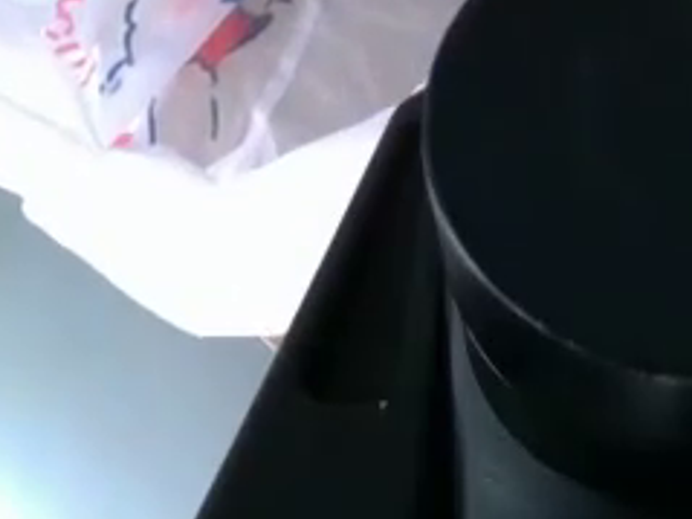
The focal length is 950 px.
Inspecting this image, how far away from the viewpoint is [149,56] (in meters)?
0.383

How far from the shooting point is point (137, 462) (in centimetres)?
132.5

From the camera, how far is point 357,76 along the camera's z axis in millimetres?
353

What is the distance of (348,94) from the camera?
0.354 m

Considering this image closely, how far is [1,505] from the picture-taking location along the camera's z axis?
4.843 feet

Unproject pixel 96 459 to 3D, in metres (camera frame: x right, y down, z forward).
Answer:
(-0.319, 0.259, 1.370)

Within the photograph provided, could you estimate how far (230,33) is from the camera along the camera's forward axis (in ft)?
1.277

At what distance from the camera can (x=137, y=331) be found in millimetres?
1358

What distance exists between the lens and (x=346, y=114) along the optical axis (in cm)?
35.4

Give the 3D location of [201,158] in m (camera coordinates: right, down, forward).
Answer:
(-0.056, -0.042, 0.393)

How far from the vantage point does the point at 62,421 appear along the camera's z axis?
142.0 centimetres
